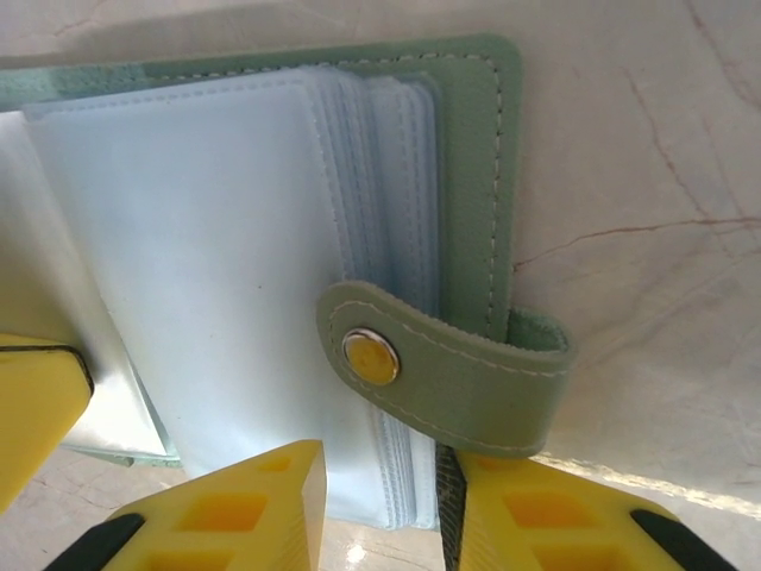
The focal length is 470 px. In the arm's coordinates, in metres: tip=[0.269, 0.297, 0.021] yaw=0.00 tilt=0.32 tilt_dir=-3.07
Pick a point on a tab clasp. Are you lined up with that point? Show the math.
Tab clasp: pixel (452, 369)
Spot straight below the gripper: (385, 454)
Gap right in the image ≈ 0.013 m
Gap up in the image ≈ 0.032 m
Image right, in the arm's axes = (cos(yaw), sin(yaw)) = (cos(0.00), sin(0.00)) = (1.000, 0.000)
Image up, in the arm's axes = (-sin(yaw), cos(yaw)) = (0.000, 1.000)
Move = gap right × image right + gap up × image up = 0.013 × (1.000, 0.000) + 0.032 × (0.000, 1.000) = (0.013, 0.032) m
New position = tip + move = (0.269, 0.297) + (0.013, 0.032) = (0.282, 0.329) m
Distance to move = √(0.013² + 0.032²) = 0.035 m
Lined up (within 0.02 m)? 0.035 ≥ 0.02, so no
